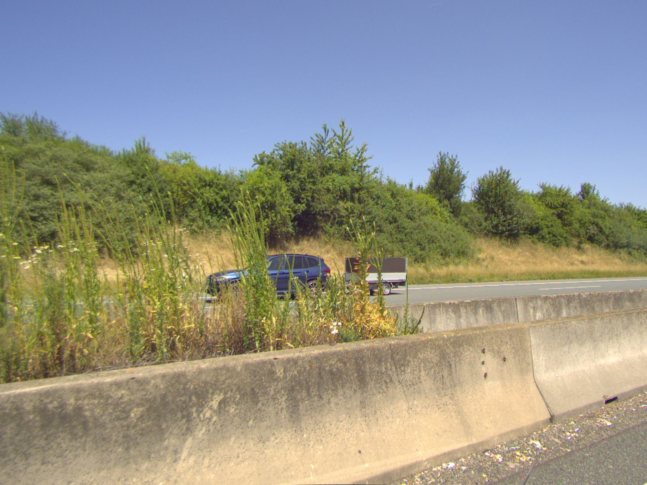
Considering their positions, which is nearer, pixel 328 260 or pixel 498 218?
pixel 328 260

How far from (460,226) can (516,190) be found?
8391 mm

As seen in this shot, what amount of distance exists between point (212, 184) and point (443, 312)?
78.3 ft

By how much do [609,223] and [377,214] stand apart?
36.9 meters

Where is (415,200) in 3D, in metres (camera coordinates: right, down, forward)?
(7.80, -3.43, 33.32)

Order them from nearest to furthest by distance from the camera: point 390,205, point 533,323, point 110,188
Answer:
point 533,323
point 110,188
point 390,205

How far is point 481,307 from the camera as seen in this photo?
5.96 m

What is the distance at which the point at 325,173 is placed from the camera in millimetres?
31967

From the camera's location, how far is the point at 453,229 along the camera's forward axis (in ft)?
113

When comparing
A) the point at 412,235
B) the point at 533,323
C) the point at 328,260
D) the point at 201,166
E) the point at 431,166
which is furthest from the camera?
the point at 431,166

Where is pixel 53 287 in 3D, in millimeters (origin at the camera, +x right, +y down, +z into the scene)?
(-1458, 236, 2236)

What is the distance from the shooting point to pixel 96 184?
2324cm

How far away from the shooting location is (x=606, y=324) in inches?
163

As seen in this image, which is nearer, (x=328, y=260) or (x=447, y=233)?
(x=328, y=260)

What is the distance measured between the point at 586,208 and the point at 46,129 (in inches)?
2236

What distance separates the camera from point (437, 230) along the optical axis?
110 feet

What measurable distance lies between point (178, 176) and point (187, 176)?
566 millimetres

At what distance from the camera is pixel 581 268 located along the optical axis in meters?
34.9

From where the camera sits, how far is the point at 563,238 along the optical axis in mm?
45313

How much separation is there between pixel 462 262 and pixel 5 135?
30.9 meters

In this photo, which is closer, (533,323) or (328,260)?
(328,260)

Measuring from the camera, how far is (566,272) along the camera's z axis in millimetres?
33329

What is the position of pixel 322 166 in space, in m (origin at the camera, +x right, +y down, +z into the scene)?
(-0.02, -5.93, 32.60)
